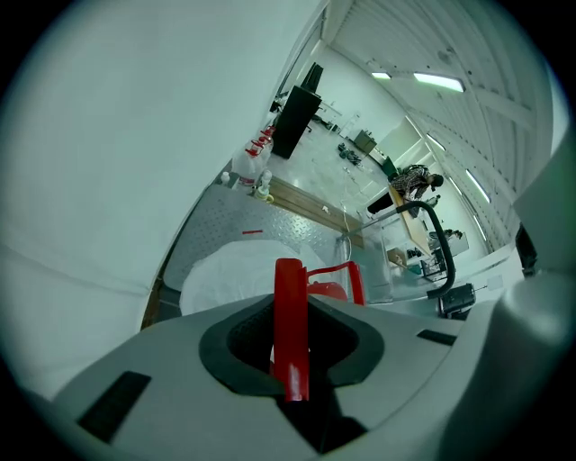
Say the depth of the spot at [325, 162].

Close to 2733 mm.

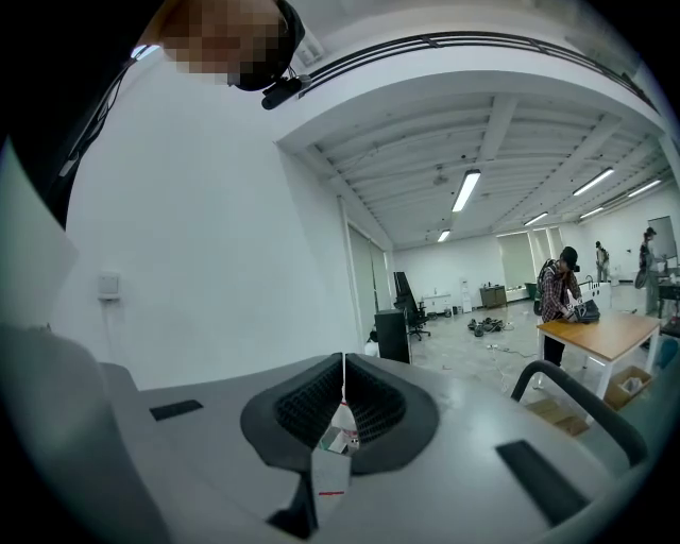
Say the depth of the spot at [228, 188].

Close to 672 mm.

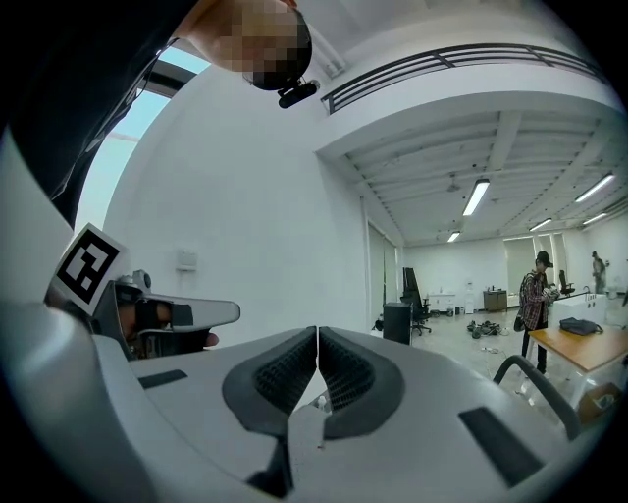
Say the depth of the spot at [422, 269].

Close to 4684 mm.

